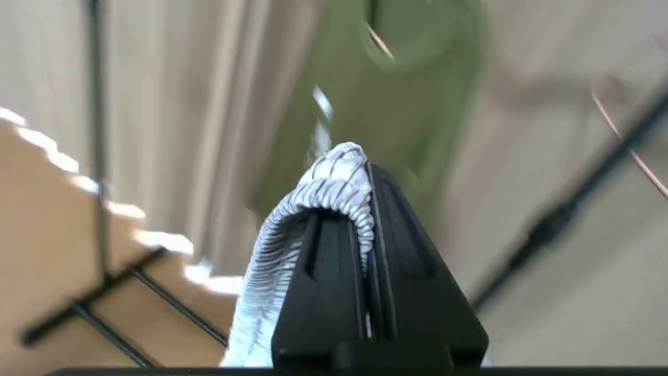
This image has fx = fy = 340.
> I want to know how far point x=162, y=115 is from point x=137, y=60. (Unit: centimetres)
Around 12.9 cm, point to point.
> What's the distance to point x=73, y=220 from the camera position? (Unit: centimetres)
I'd estimate 104.7 cm.
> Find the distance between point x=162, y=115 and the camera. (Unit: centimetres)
Looks like 79.9 cm.
